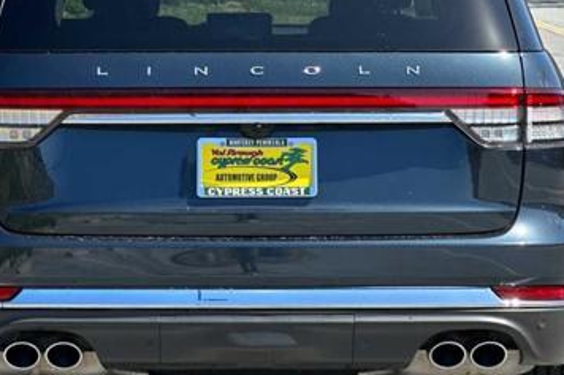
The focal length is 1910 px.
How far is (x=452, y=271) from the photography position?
5506 millimetres

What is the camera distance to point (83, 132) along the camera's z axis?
5491 mm

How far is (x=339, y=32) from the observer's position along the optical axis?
18.6 ft

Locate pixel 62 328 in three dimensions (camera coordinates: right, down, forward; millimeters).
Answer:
(-632, 406, 5484)

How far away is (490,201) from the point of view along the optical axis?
219 inches

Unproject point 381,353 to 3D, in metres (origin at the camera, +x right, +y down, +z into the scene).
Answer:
(0.29, 0.48, 5.53)

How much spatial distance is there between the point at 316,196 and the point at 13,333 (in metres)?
0.97

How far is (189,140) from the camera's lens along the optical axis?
547cm

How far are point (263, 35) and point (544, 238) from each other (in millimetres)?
1022

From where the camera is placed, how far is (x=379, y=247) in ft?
18.0

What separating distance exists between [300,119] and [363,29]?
1.33ft

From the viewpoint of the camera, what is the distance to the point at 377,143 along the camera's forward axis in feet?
18.1

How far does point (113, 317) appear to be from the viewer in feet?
17.9

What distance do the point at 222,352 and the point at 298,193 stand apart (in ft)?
1.67

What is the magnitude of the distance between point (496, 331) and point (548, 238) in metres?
0.31

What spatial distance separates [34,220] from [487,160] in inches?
52.3

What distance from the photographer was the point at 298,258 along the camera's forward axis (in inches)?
215

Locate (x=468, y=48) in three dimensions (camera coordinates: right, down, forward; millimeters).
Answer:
(549, -412, 5637)
